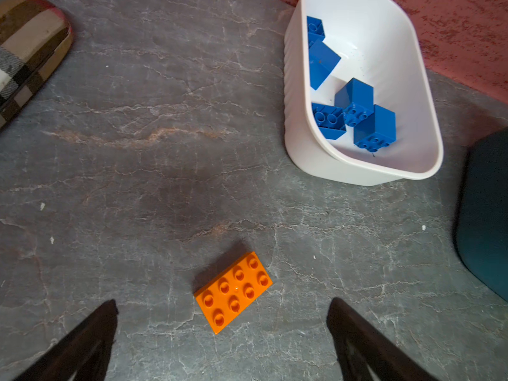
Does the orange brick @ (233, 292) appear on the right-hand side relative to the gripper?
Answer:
yes
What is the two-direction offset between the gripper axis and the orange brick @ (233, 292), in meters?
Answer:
Move the gripper 0.011m right and 0.069m down.
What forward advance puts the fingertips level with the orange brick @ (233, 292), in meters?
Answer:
0.066m more.
